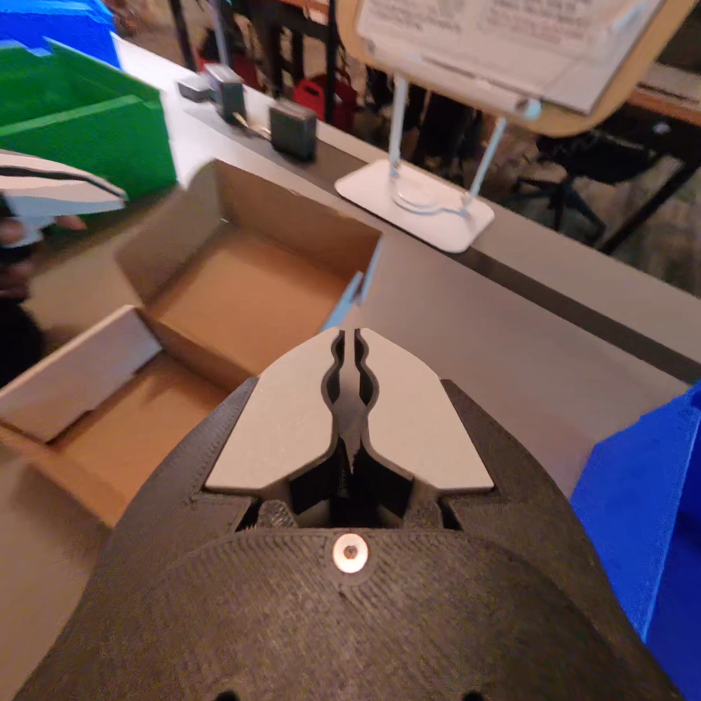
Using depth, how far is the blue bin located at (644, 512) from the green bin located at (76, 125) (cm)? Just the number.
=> 54.4
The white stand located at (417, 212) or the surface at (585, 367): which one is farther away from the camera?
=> white stand located at (417, 212)
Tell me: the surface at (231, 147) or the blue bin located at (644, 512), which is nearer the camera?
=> blue bin located at (644, 512)
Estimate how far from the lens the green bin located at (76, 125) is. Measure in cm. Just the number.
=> 29.1
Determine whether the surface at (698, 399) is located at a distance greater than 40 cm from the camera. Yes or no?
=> No
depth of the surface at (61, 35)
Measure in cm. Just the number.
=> 54.4
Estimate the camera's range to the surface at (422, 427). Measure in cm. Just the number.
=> 7.9
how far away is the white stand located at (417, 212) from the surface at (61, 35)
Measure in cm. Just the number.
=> 74.5
